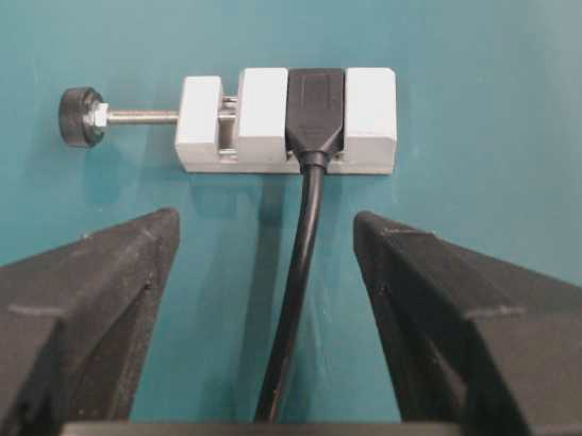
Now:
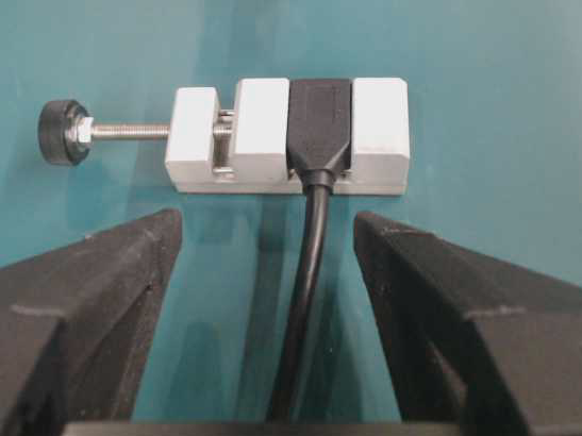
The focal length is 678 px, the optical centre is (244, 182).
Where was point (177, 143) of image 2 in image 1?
[185, 127]
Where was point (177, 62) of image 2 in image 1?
[184, 51]
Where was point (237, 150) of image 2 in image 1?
[240, 133]
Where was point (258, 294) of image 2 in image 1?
[259, 263]
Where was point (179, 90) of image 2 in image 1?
[187, 79]
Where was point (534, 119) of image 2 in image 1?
[513, 105]
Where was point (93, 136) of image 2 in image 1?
[108, 121]
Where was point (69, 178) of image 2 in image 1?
[86, 158]
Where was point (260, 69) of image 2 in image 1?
[261, 58]
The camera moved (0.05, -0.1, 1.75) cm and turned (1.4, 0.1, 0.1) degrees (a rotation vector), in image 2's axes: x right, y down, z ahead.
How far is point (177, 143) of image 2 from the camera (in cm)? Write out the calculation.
Match in image 1: (185, 127)
Lens distortion: small
Without the rotation = (185, 127) rotated by (-1.4, -0.1, -0.1) degrees = (184, 144)
Parallax in x = 184 - 177 = 7 px, too small to triangulate
Depth ≈ 17.3 cm
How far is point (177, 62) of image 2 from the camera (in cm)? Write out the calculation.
Match in image 1: (184, 51)
Lens distortion: small
Without the rotation = (184, 51) rotated by (-1.4, -0.1, -0.1) degrees = (183, 68)
Parallax in x = 183 - 177 = 6 px, too small to triangulate
Depth ≈ 21.6 cm
